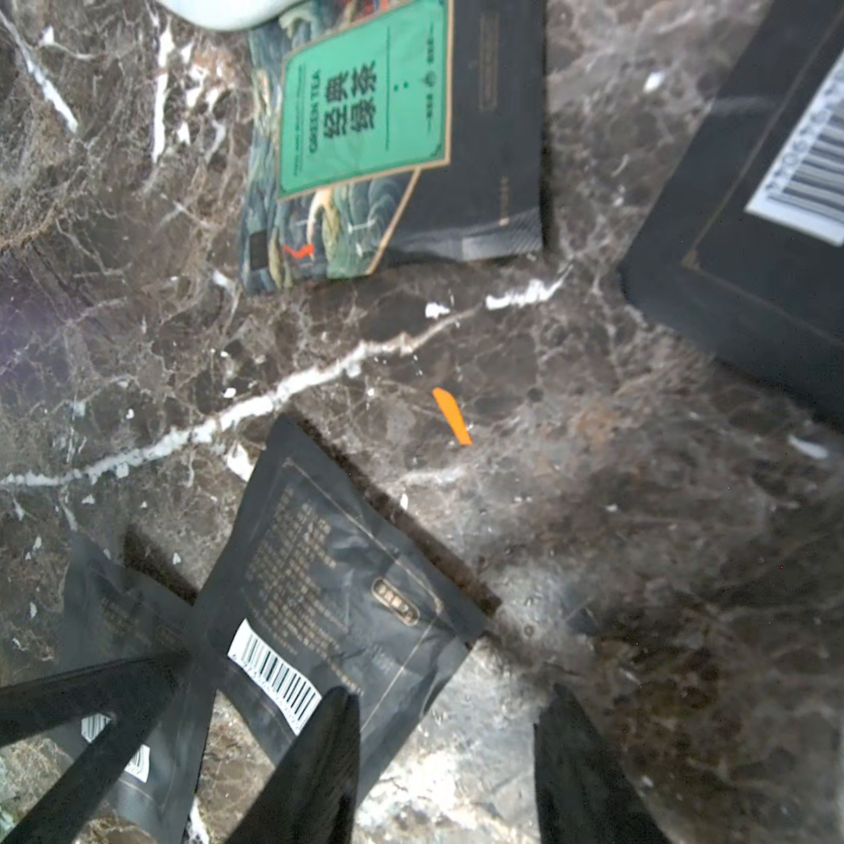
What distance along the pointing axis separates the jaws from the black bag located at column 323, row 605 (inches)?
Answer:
The black bag located at column 323, row 605: 1.4 in.
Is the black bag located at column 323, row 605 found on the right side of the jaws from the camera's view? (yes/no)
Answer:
No
